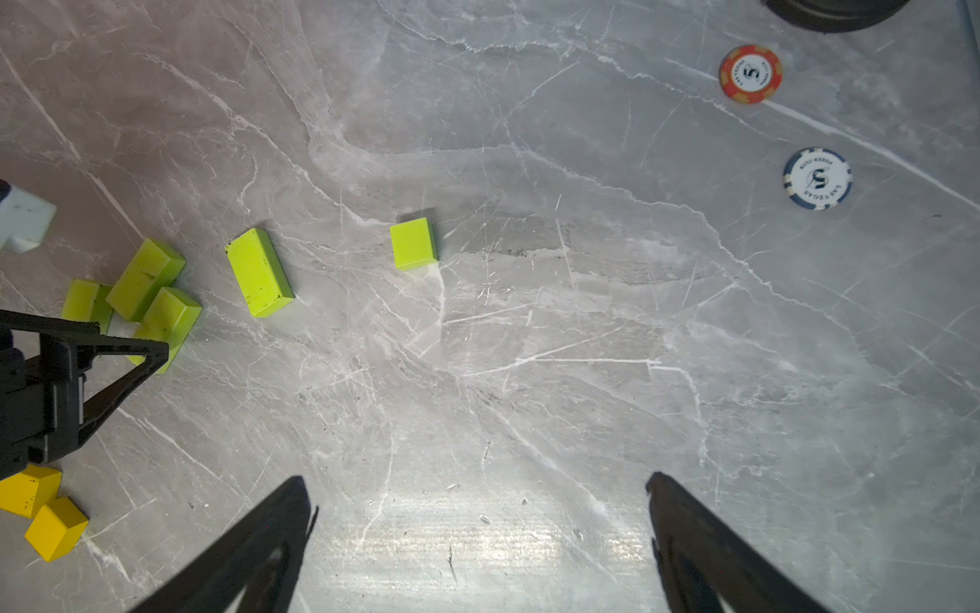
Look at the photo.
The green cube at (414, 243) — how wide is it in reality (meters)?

Approximately 0.031 meters.

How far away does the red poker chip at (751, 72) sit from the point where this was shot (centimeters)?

Approximately 24.9 centimeters.

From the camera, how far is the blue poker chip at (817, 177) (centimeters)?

Its depth is about 23.6 centimeters.

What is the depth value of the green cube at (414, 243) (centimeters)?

The camera is 25.5 centimeters from the green cube at (414, 243).

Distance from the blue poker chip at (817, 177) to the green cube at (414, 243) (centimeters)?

I get 28.5 centimeters.

